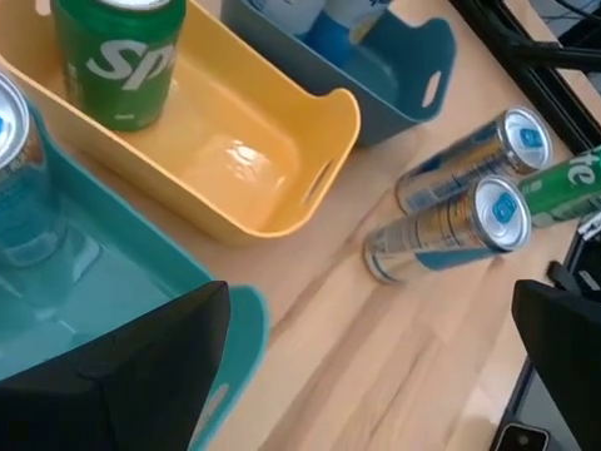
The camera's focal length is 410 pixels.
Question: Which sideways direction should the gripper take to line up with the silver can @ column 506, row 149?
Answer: right

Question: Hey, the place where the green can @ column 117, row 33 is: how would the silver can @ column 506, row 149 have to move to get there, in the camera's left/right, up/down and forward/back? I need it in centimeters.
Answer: 24.0 left; 4.1 up; 9.6 back

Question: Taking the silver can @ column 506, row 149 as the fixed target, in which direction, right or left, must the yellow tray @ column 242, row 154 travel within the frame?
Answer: right

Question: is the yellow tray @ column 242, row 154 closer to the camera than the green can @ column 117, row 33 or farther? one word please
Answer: farther

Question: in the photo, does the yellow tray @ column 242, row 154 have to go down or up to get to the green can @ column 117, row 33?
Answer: up

